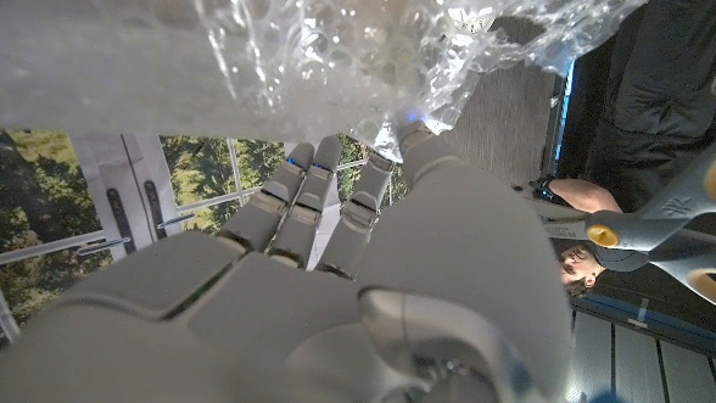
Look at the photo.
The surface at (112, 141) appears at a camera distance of 44 cm.
